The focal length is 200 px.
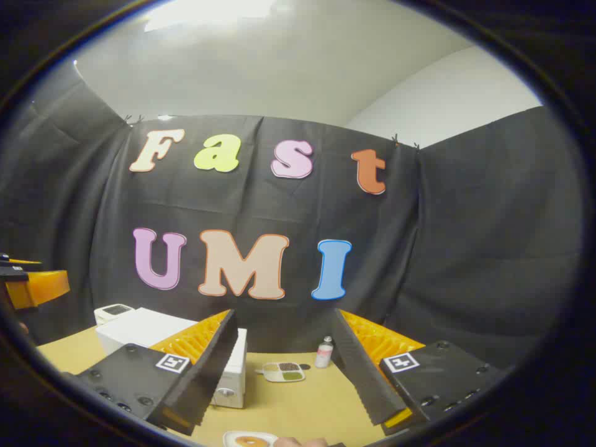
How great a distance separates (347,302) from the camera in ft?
2.798

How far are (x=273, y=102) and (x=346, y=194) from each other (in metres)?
1.790

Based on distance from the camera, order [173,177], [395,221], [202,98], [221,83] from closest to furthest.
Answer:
1. [173,177]
2. [395,221]
3. [221,83]
4. [202,98]

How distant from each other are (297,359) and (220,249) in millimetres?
661

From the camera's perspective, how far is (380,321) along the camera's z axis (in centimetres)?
89.3

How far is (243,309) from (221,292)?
12.3 cm

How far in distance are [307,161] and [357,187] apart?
0.286 meters

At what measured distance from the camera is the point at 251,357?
26.29 inches

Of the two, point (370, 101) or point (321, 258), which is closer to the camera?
point (321, 258)

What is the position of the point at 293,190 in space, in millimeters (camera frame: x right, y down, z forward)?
(-17, -169, 880)

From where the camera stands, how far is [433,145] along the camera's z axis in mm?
905

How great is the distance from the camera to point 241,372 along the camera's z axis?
0.320m

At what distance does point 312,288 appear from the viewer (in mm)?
830

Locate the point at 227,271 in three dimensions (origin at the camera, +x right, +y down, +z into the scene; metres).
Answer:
(-0.291, 0.226, 0.765)

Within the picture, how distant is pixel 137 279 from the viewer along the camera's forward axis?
0.654 metres

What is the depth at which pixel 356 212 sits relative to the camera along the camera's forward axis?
36.34 inches

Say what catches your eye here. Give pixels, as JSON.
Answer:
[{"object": "food", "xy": [250, 441]}]

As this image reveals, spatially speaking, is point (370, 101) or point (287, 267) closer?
point (287, 267)
